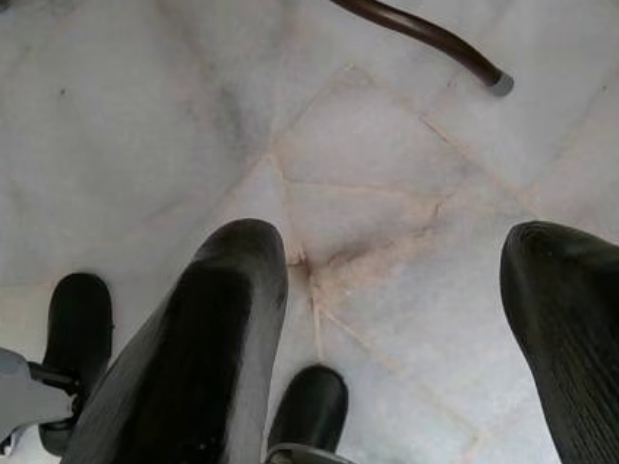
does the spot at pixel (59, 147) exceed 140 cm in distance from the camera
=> no
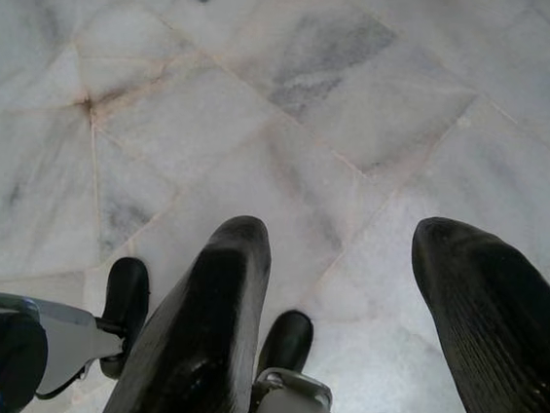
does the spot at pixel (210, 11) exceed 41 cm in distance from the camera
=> yes
